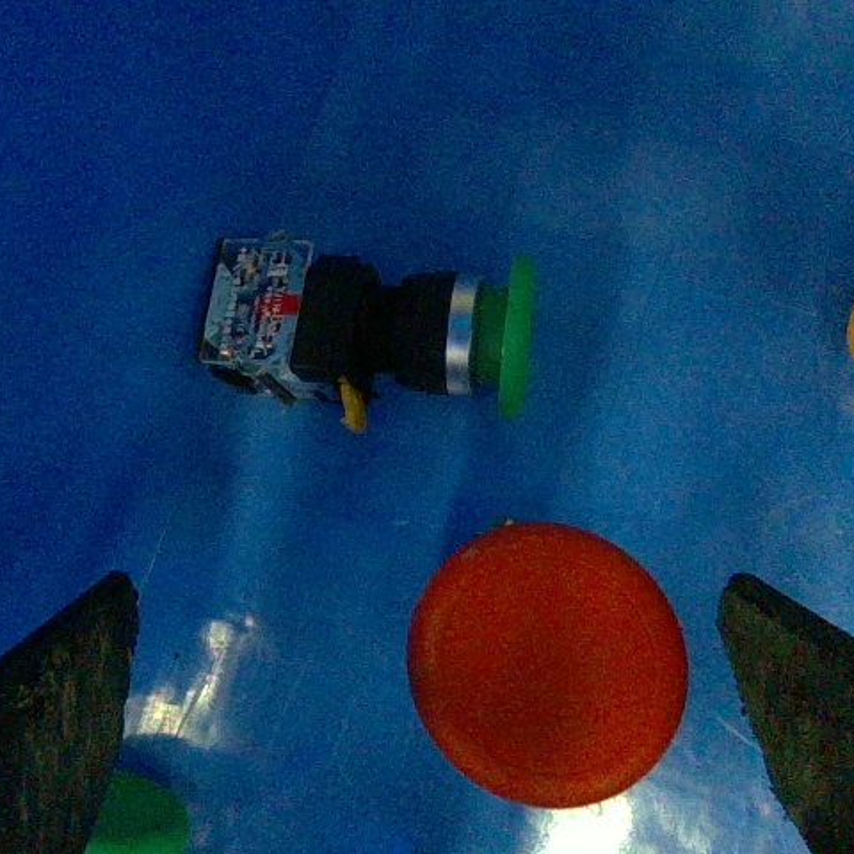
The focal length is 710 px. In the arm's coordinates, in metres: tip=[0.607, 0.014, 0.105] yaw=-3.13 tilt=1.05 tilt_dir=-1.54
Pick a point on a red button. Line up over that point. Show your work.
Red button: pixel (548, 664)
Where the gripper would land: (426, 565)
Gap right in the image: about 0.015 m
Gap up in the image: about -0.014 m
Image right, in the arm's axes = (cos(yaw), sin(yaw)) = (cos(-3.13), sin(-3.13)) = (-1.000, -0.012)
Image up, in the arm's axes = (-sin(yaw), cos(yaw)) = (0.012, -1.000)
Move = gap right * image right + gap up * image up = 0.015 * (-1.000, -0.012) + (-0.014) * (0.012, -1.000) = (-0.015, 0.014) m
Goal = tip + move = (0.607, 0.014) + (-0.015, 0.014) = (0.592, 0.028) m
Length of the move = sqrt((-0.015)^2 + 0.014^2) = 0.021 m
Lined up before moving (within 0.02 m)? 0.021 >= 0.02, so no
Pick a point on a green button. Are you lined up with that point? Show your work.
Green button: pixel (372, 331)
Where the gripper would land: (426, 565)
Gap right in the image: about -0.007 m
Gap up in the image: about 0.073 m
Image right, in the arm's axes = (cos(yaw), sin(yaw)) = (cos(-3.13), sin(-3.13)) = (-1.000, -0.012)
Image up, in the arm's axes = (-sin(yaw), cos(yaw)) = (0.012, -1.000)
Move = gap right * image right + gap up * image up = -0.007 * (-1.000, -0.012) + 0.073 * (0.012, -1.000) = (0.008, -0.073) m
Goal = tip + move = (0.607, 0.014) + (0.008, -0.073) = (0.615, -0.059) m
Length of the move = sqrt(0.008^2 + (-0.073)^2) = 0.073 m
Lined up (within 0.02 m)? 0.073 >= 0.02, so no
